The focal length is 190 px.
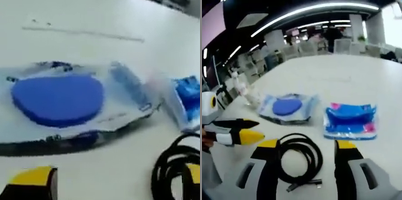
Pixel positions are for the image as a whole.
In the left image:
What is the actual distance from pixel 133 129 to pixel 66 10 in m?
0.39

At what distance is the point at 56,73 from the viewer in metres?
0.25

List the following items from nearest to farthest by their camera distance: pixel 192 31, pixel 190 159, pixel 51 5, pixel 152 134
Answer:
pixel 190 159 < pixel 152 134 < pixel 51 5 < pixel 192 31

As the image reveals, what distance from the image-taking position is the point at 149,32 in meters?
0.52

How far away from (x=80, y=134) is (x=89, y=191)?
54 millimetres

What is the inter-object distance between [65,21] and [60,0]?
7.26 inches

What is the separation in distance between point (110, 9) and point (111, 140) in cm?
51.5

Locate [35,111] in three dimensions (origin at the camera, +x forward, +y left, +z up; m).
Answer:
(0.188, 0.065, -0.012)

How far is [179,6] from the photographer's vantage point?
2080mm

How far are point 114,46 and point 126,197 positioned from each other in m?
0.29

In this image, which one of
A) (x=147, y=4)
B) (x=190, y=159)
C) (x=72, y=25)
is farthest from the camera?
(x=147, y=4)

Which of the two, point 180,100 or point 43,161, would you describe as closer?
point 43,161

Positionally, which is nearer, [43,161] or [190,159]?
[43,161]

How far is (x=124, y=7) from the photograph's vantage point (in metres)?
0.67

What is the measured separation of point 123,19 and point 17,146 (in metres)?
0.49

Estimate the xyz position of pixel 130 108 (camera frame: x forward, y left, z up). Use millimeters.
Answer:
(229, -36, -10)

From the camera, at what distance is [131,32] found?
473 mm

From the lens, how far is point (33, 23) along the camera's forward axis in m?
0.36

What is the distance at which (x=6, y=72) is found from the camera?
0.710 feet

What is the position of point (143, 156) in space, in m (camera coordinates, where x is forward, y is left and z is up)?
(0.199, -0.046, -0.061)

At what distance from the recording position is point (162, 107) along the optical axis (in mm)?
271

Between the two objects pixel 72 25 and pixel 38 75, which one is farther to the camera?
pixel 72 25

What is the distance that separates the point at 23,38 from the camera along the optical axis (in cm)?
31.0
